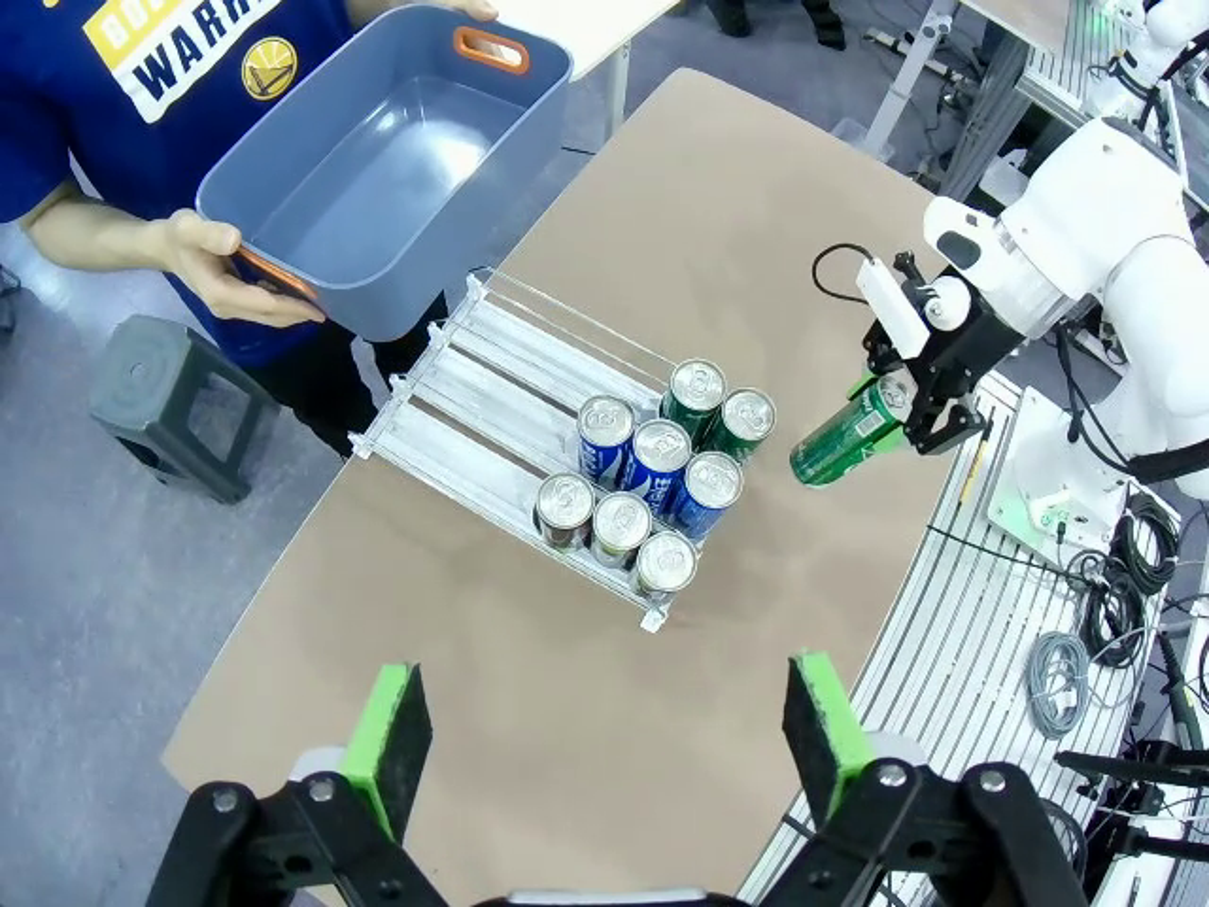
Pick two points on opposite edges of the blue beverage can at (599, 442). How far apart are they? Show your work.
Physical size ~ 4.4 cm
Endpoints: (580, 442), (630, 442)
Apparent size = 630 - 580 = 50 px
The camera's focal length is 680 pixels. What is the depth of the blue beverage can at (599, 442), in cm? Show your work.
Depth = focal length * physical size / apparent size = 680 * 4.4 / 50 = 59.8 cm
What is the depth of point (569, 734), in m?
0.641
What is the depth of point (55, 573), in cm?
149.2
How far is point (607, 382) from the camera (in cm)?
73.8
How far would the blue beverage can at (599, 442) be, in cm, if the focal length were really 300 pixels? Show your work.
Depth = focal length * physical size / apparent size = 300 * 4.4 / 50 = 26.4 cm
